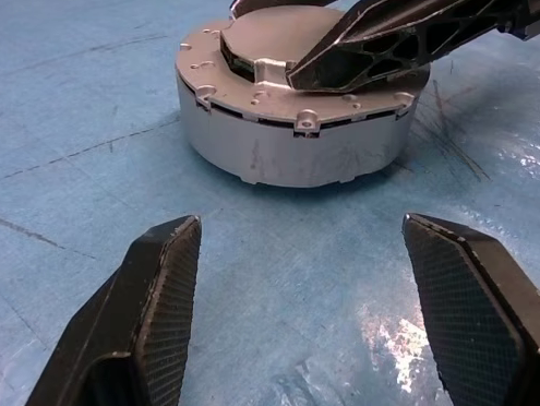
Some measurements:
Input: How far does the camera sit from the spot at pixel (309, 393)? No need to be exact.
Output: approximately 11cm
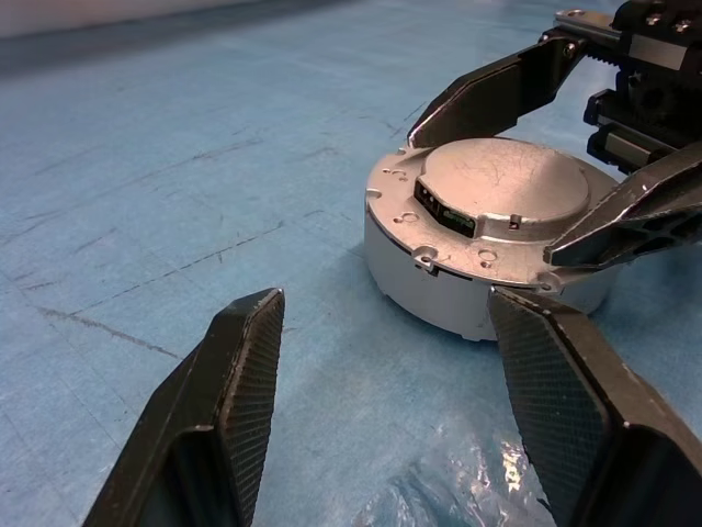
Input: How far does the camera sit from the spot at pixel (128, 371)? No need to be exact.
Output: approximately 14cm
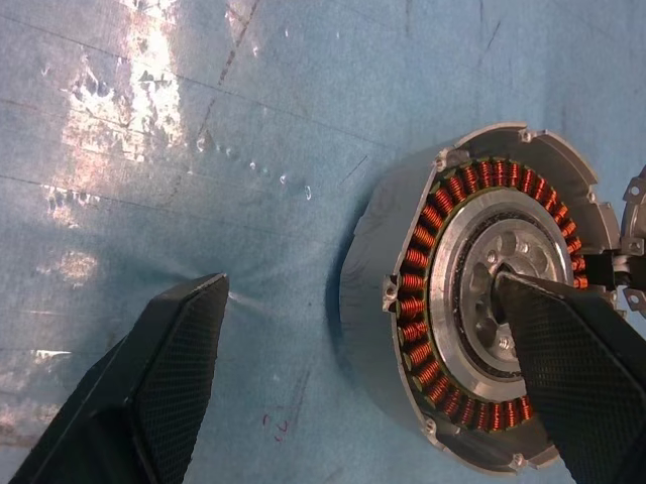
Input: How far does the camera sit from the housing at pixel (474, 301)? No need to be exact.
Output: approximately 11cm
